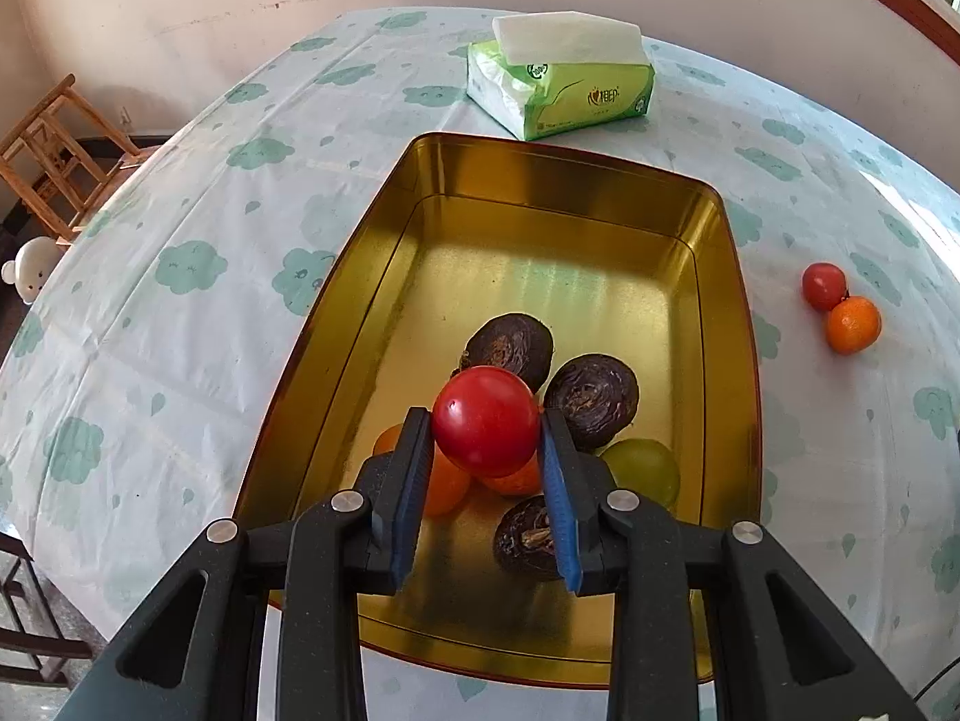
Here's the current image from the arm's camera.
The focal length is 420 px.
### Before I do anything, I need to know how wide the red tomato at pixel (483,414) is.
30 millimetres

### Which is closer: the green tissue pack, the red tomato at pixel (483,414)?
the red tomato

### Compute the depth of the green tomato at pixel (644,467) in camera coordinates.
140 millimetres

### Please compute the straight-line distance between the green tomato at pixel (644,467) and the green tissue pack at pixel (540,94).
250 millimetres

